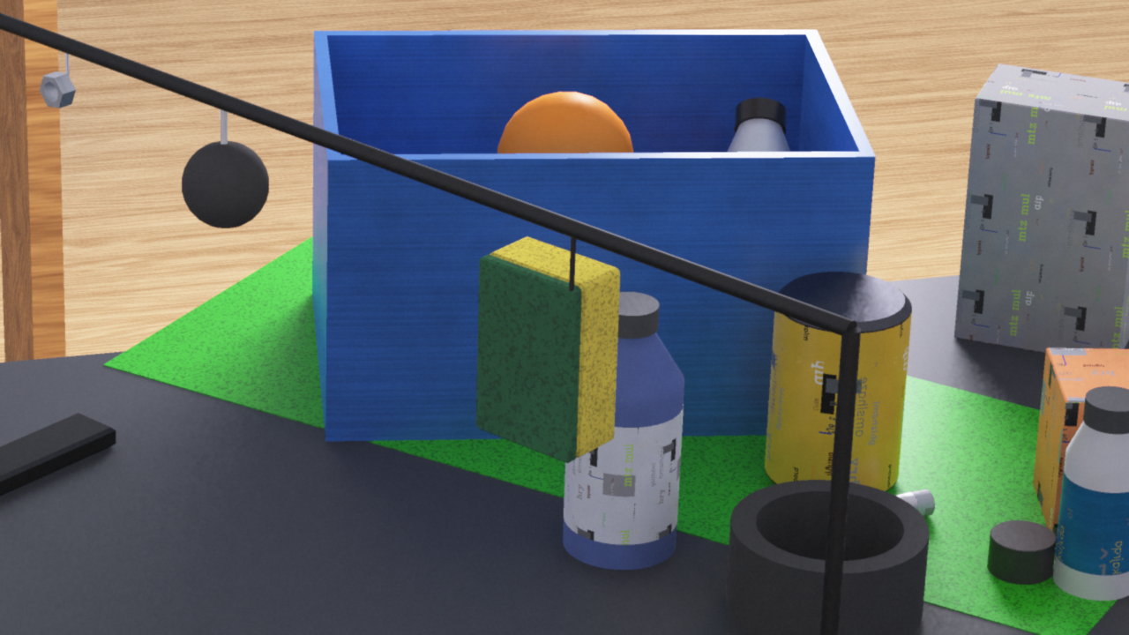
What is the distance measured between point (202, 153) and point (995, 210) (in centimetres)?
57.9

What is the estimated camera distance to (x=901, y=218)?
171.59 inches

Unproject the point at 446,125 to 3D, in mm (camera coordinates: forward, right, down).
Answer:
(2171, -70, -114)

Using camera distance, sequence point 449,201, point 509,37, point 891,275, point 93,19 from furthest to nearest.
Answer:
point 93,19
point 891,275
point 509,37
point 449,201

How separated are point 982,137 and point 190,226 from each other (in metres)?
2.236

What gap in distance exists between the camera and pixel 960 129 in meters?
4.629

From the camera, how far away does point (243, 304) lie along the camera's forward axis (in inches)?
86.55

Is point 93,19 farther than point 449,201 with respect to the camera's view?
Yes

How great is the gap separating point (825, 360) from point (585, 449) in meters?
0.296

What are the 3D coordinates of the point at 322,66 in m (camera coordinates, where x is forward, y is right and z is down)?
(2.093, -0.139, -0.144)

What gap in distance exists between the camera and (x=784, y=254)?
201.6 centimetres

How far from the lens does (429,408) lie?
2.034 meters

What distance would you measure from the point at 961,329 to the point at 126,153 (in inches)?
94.92

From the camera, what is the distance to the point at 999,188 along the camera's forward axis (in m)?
2.144

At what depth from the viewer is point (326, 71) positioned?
2085 millimetres

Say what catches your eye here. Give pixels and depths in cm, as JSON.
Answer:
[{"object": "can", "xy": [817, 378], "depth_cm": 195.5}]

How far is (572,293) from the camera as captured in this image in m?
1.643

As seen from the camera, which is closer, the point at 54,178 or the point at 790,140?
the point at 790,140
